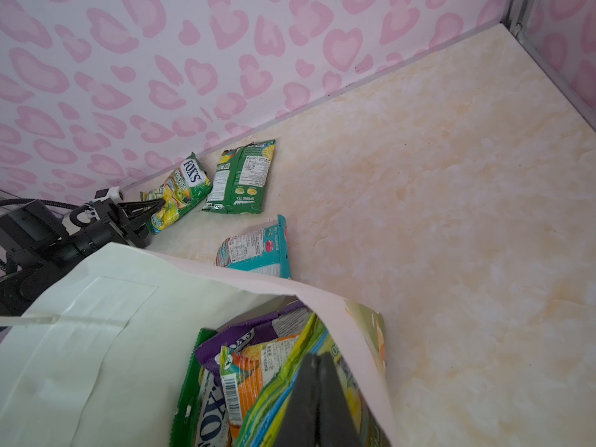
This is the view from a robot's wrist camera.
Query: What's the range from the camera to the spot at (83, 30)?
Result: 41.7cm
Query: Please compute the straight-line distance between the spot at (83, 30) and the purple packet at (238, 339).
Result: 50.5cm
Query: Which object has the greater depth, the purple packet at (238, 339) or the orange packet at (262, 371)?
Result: The purple packet
